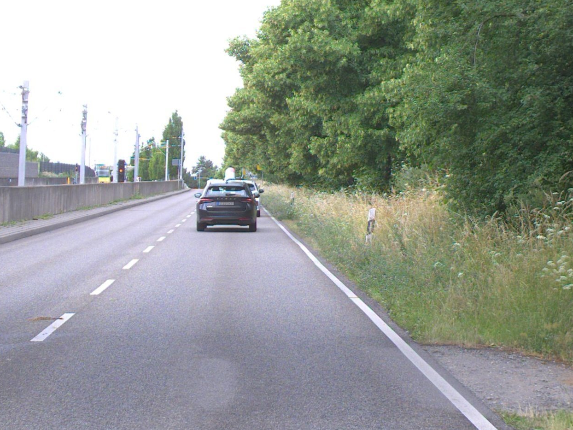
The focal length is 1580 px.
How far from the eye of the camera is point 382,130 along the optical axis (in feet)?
128

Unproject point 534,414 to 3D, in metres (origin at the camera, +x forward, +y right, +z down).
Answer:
(10.71, 1.68, 1.34)

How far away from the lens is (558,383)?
12.8 metres

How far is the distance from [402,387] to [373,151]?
2818 centimetres

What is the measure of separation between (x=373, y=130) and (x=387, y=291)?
1873 centimetres

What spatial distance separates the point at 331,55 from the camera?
128 feet

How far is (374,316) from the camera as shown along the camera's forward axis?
18.0 metres

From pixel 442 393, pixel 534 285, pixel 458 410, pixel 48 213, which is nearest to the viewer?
pixel 458 410

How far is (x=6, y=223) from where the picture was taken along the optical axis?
40.8 meters

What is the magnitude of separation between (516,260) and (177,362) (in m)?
6.78

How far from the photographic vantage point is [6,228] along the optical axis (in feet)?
128

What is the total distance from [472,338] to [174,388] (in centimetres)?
436

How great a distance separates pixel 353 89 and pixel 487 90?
65.5 ft

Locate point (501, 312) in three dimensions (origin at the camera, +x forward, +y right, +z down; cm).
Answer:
(1673, 227, 103)

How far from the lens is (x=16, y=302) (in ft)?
62.7

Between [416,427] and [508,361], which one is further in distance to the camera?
[508,361]

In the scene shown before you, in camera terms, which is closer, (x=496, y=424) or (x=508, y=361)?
(x=496, y=424)

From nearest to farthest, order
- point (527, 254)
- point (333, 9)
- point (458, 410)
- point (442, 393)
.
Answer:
point (458, 410)
point (442, 393)
point (527, 254)
point (333, 9)

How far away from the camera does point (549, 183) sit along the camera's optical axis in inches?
989

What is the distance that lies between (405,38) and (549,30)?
67.1 ft

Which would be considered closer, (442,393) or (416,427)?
(416,427)

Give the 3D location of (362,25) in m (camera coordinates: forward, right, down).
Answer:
(39.97, 1.93, -4.78)

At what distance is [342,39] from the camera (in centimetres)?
3895
